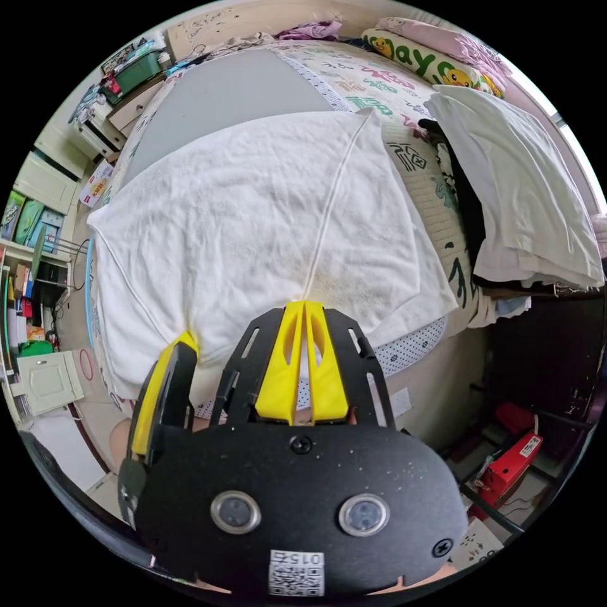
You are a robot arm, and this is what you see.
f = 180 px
The spot at (203, 221) lies at roughly 19 cm from the camera.
Relative to the camera, the spot at (196, 239) sits at a depth of 19 cm.
Along the camera's viewing axis, the spot at (442, 296) is 21 cm out.
Going straight from the spot at (412, 328) to the spot at (254, 243) covers 23 cm.
The spot at (267, 243) has a depth from the camera of 19 cm.
